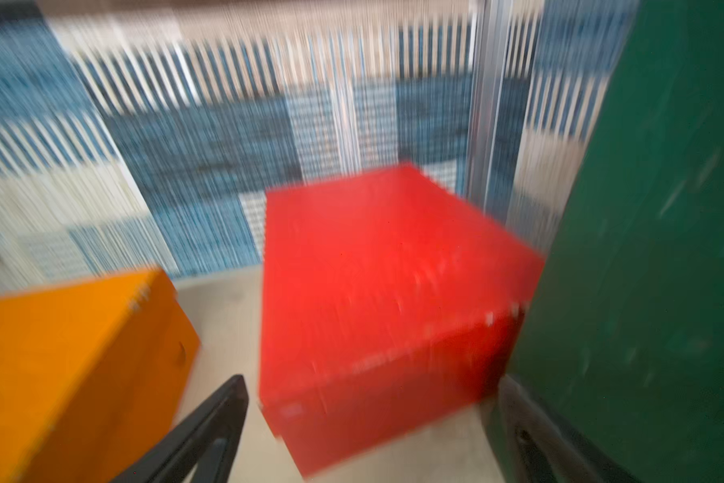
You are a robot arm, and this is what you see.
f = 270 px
Between the red shoebox seen at (397, 280) and the orange shoebox seen at (95, 346), the end-of-arm tool is nearest to the red shoebox.
